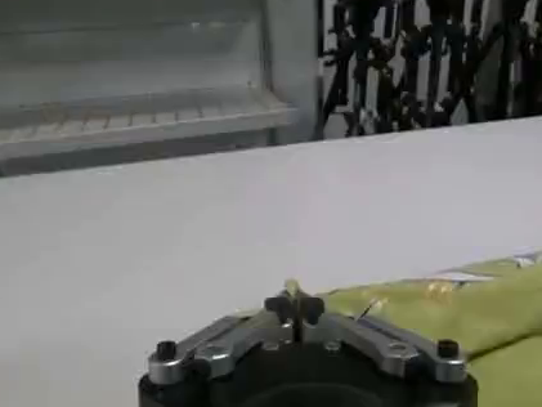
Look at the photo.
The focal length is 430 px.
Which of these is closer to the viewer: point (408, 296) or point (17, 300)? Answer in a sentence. The nearer to the camera, of point (408, 296) and point (17, 300), is point (408, 296).
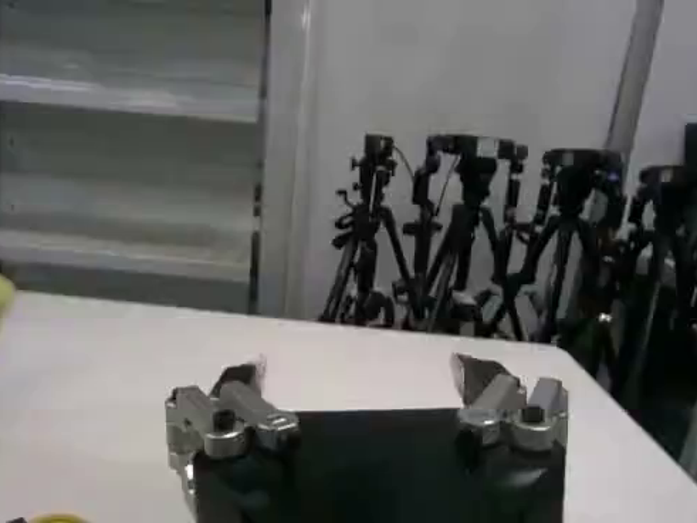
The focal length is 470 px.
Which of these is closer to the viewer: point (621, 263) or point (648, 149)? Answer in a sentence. The nearer to the camera, of point (621, 263) and point (648, 149), is point (621, 263).
